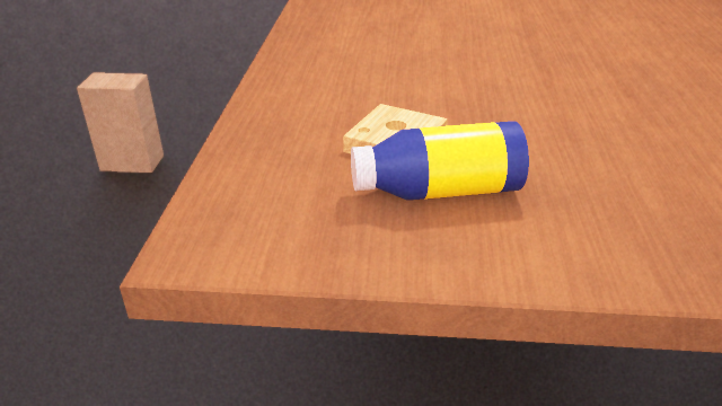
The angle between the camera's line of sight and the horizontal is 34 deg.
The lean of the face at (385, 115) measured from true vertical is 89 deg.
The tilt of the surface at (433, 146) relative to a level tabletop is 32 deg.
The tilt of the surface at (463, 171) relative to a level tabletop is 77 deg.
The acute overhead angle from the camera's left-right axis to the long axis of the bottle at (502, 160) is 9 deg.
